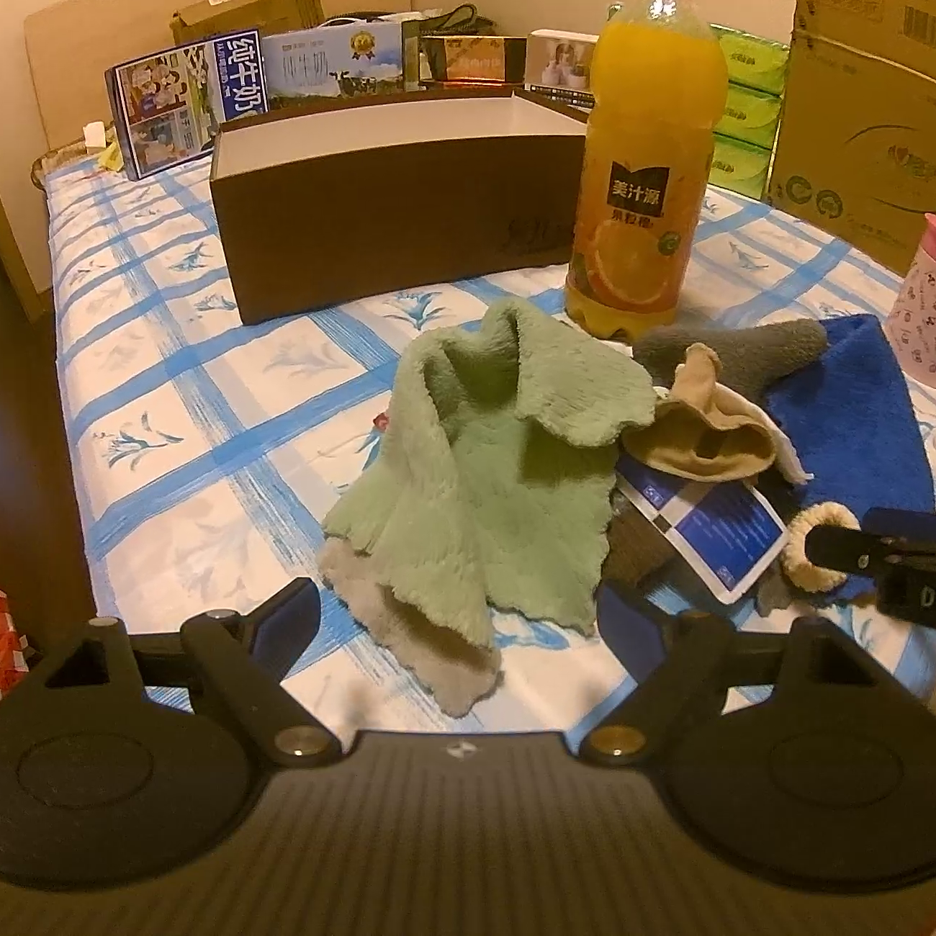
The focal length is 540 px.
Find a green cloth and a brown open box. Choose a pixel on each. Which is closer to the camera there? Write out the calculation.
Green cloth: at (497, 461), depth ≈ 25.2 cm
Brown open box: at (397, 217), depth ≈ 35.8 cm
Compare the depths: 25.2 < 35.8
Closer to the camera: green cloth
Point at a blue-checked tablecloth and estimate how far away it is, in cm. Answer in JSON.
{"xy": [188, 404], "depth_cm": 31.8}
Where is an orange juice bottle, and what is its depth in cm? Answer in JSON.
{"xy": [641, 188], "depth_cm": 28.6}
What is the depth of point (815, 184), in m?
0.535
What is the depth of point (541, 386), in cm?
21.7
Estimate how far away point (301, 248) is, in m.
0.348
